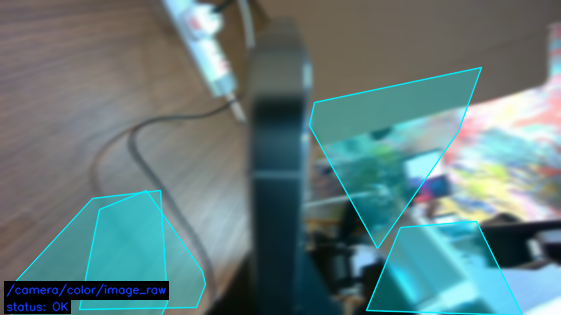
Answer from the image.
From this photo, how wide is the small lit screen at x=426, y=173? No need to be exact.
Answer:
About 1 foot.
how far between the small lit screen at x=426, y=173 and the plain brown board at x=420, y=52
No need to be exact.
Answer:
6 feet
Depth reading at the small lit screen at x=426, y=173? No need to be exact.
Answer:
It's roughly 8 feet from the lens.
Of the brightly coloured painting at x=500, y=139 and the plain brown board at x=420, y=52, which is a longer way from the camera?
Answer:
Looks like the brightly coloured painting.
